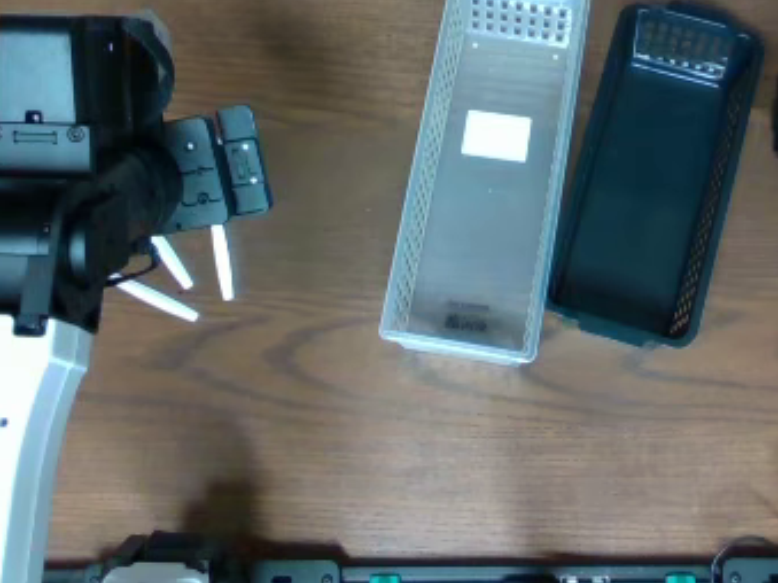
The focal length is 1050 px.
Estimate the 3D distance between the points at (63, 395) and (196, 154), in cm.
19.3
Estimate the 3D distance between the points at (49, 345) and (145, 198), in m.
0.140
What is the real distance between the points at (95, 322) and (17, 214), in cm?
6.5
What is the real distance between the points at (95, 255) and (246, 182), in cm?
18.1
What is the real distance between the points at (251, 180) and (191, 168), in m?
0.037
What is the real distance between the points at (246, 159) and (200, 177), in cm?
3.1
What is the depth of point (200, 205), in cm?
61.1
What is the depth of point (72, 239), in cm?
44.1
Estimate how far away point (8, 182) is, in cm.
44.7
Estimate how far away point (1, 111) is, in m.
0.480
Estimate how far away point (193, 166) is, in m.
0.607
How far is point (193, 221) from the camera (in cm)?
61.3
